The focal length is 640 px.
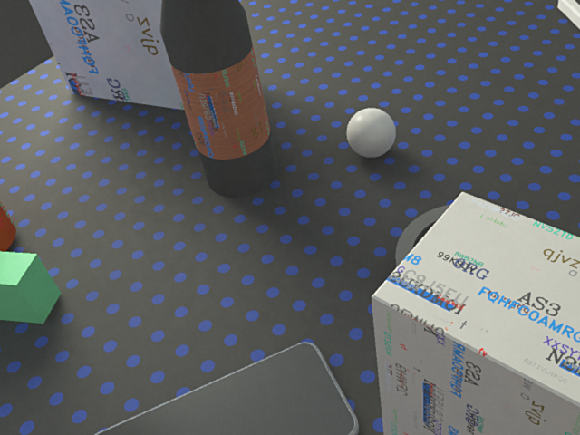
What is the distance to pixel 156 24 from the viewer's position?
0.554 metres

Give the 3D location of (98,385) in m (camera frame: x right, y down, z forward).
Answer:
(-0.120, 0.106, 0.404)

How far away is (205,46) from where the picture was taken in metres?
0.420

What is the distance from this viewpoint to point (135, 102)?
0.636 m

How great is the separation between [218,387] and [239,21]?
0.777 ft

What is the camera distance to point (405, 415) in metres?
0.268

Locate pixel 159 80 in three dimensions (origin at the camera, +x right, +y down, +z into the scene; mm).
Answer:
(-122, -128, 600)

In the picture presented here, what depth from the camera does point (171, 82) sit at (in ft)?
1.954

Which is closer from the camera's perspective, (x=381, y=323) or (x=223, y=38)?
(x=381, y=323)

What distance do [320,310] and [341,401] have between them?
7.4 cm

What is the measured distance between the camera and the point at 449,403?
9.28 inches

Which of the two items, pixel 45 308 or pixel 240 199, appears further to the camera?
pixel 240 199

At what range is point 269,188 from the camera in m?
0.516

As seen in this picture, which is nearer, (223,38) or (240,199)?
(223,38)

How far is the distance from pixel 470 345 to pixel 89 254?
35.7cm

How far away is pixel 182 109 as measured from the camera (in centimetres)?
61.5

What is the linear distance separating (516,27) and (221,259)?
0.398 metres

